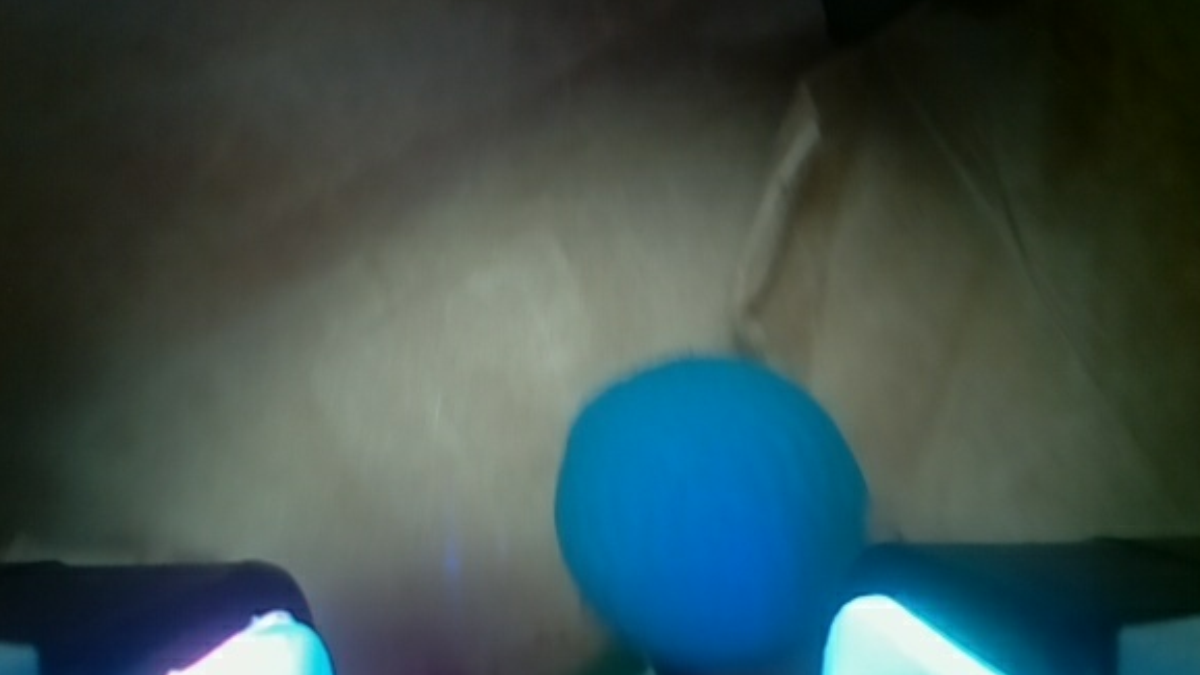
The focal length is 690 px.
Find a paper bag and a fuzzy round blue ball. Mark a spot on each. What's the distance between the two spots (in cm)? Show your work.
Paper bag: at (962, 277), depth ≈ 11.3 cm
Fuzzy round blue ball: at (711, 511), depth ≈ 8.3 cm
Difference across the image ≈ 6.0 cm
Depth difference = 11.3 − 8.3 = 3.0 cm
Straight-line distance = √(difference across the image² + depth difference²) = √(6.0² + 3.0²) = 6.7 cm
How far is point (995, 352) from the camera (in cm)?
11.3
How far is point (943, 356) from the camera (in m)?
0.113
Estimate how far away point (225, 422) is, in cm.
11.5
